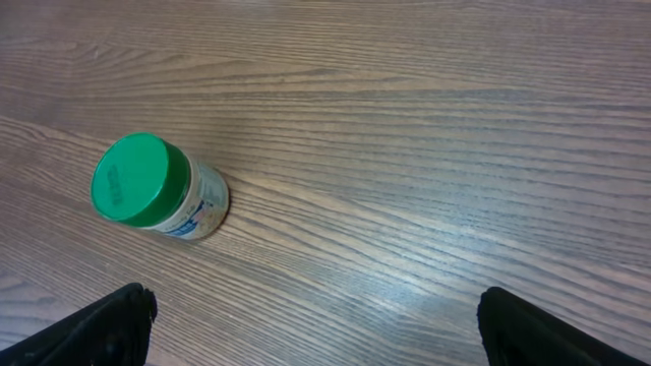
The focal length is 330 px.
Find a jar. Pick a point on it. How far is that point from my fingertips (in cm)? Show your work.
Where the fingertips would meet: at (321, 302), depth: about 9.5 cm
Jar: at (159, 193), depth: about 21.7 cm
Ahead = object depth - fingertip depth = 21.7 - 9.5 = 12.2 cm
Right of the fingertips: about -10.8 cm
Down from the fingertips: about -2.7 cm
Total distance = sqrt(ahead^2 + right^2 + down^2) = sqrt(12.2^2 + (-10.8)^2 + (-2.7)^2) = 16.5 cm
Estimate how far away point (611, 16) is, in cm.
26.2
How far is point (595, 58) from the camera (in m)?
0.26
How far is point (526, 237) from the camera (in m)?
0.23
